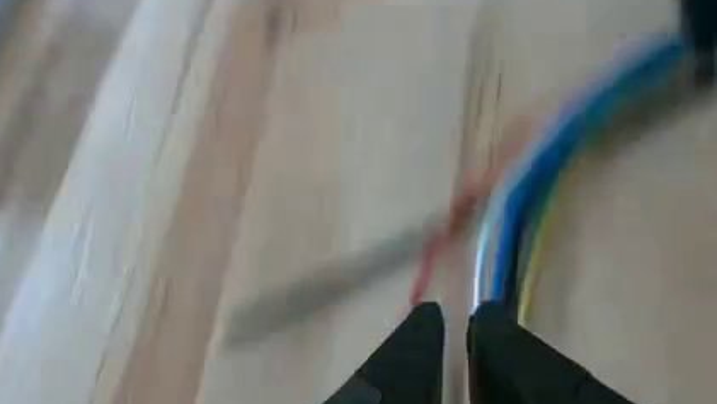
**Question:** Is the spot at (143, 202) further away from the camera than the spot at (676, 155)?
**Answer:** yes

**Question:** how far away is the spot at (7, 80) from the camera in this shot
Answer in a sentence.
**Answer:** From the viewpoint of this photo, the spot at (7, 80) is 28.8 cm away.

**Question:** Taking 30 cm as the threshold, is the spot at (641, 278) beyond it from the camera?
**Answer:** no

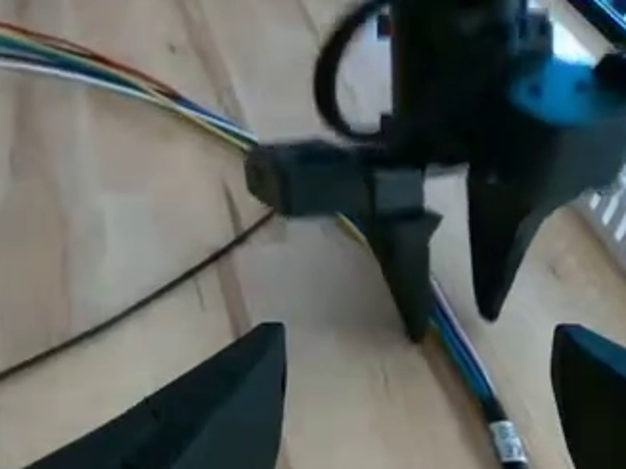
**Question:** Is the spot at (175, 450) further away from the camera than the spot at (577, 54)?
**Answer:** no

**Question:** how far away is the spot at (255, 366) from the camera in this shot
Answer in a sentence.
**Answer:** From the viewpoint of this photo, the spot at (255, 366) is 8.5 cm away.

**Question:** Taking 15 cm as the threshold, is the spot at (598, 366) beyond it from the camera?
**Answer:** no

